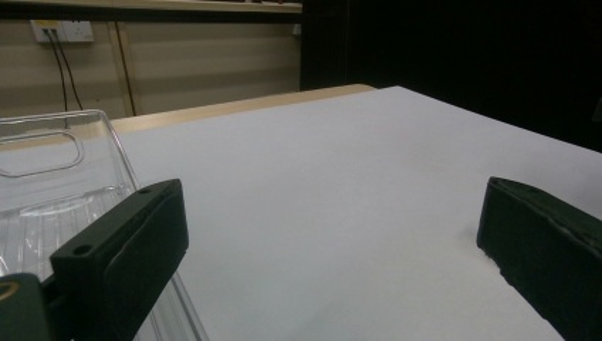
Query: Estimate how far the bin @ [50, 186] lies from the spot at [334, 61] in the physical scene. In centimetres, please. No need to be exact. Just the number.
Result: 132
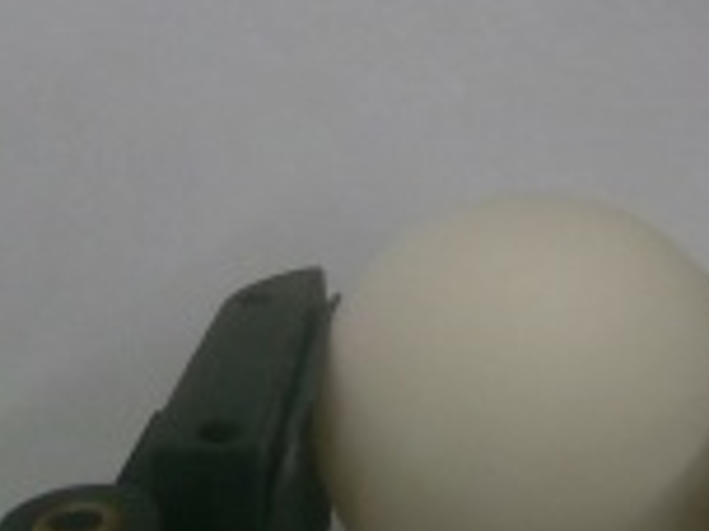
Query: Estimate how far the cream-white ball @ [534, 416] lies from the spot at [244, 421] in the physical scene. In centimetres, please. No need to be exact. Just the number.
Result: 2
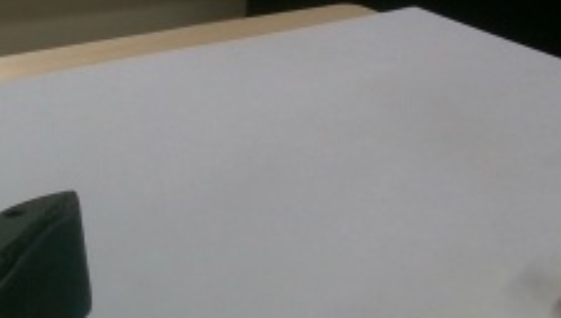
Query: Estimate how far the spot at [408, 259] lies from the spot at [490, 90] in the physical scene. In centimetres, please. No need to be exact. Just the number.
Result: 24
